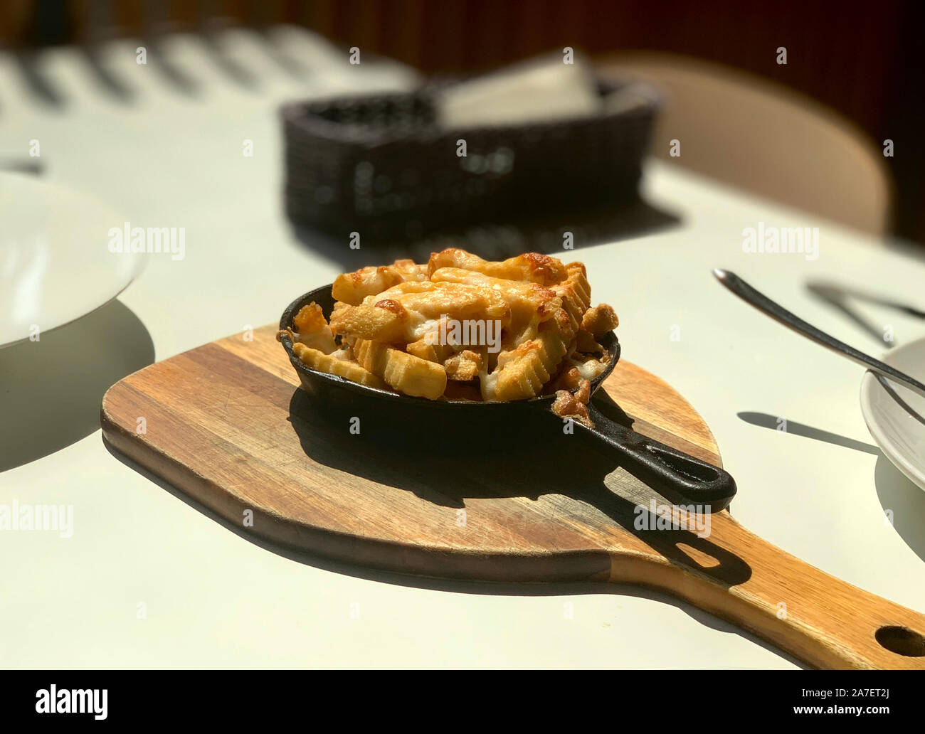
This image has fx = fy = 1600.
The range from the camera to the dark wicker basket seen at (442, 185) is 1127 mm.
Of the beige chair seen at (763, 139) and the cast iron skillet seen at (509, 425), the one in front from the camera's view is the cast iron skillet.
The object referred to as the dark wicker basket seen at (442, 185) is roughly 253 mm long.
